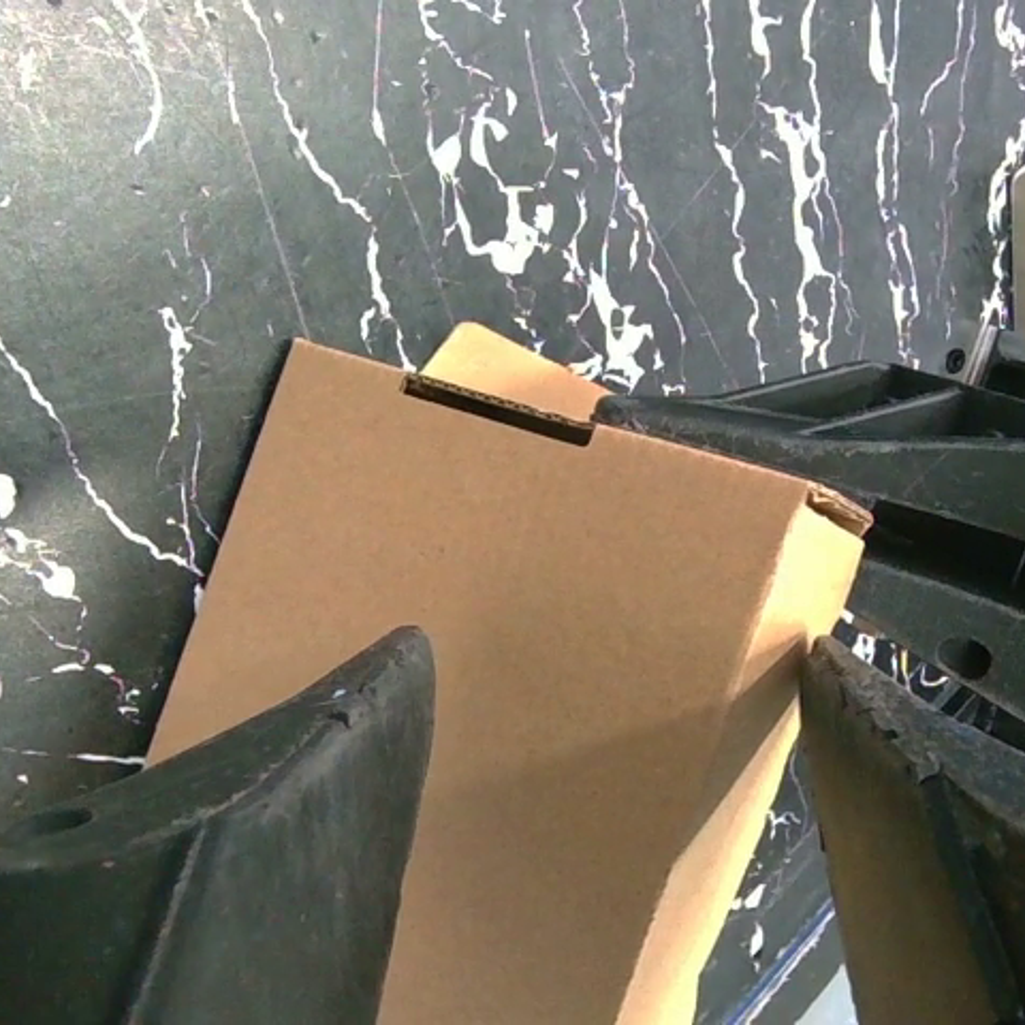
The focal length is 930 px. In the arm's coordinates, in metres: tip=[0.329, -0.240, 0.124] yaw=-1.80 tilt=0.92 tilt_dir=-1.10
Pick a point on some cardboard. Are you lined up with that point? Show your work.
Cardboard: pixel (620, 571)
Spot straight below the gripper: (611, 631)
Offset right in the picture ≈ -0.001 m
Offset up in the picture ≈ 0.011 m
Picture right, in the arm's axes = (cos(yaw), sin(yaw)) = (cos(-1.80), sin(-1.80)) = (-0.227, -0.974)
Picture up, in the arm's axes = (-sin(yaw), cos(yaw)) = (0.974, -0.227)
Move = offset right * picture right + offset up * picture up = -0.001 * (-0.227, -0.974) + 0.011 * (0.974, -0.227) = (0.011, -0.002) m
Target = tip + move = (0.329, -0.240) + (0.011, -0.002) = (0.340, -0.242) m
Length of the move = sqrt(0.011^2 + (-0.002)^2) = 0.011 m
Lined up (within 0.02 m)? 0.011 < 0.02, so yes
